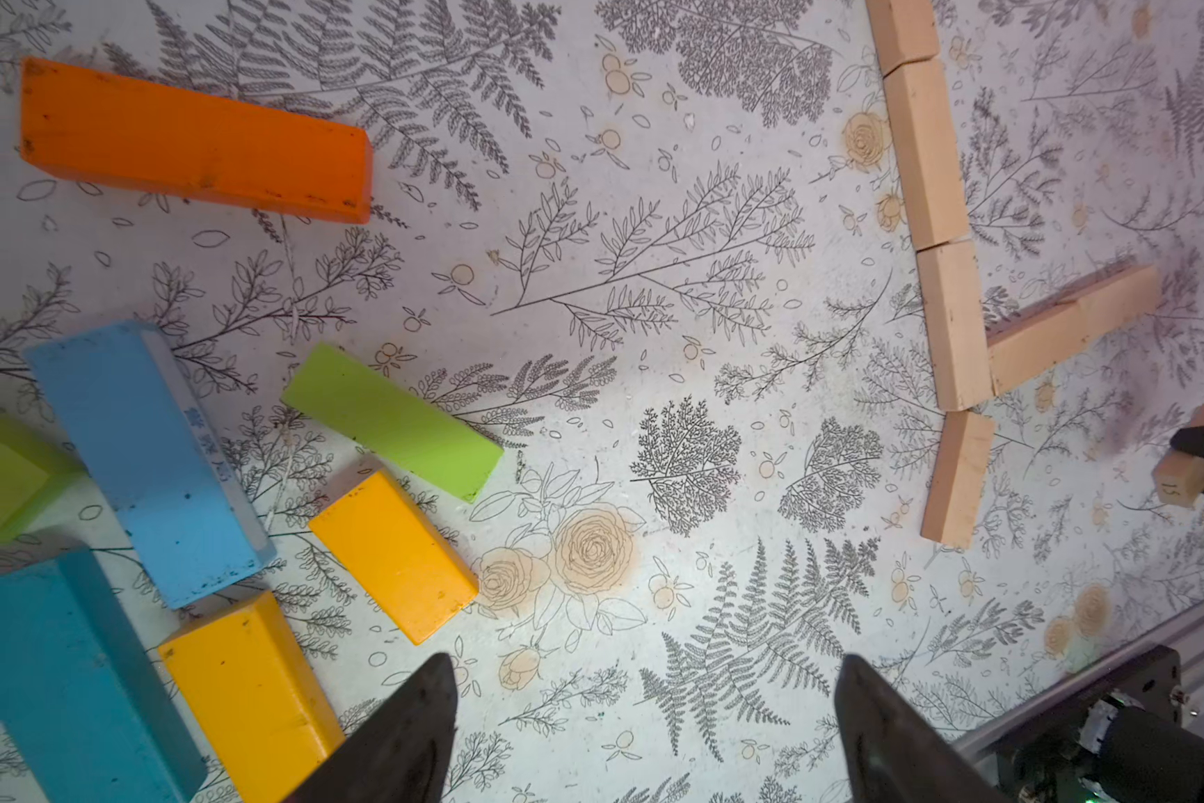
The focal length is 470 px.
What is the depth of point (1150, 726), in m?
0.312
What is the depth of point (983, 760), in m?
0.311
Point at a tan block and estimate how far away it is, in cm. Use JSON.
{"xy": [915, 85], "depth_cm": 25.0}
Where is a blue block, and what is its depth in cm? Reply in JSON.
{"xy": [108, 376], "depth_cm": 14.6}
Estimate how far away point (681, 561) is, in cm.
23.0
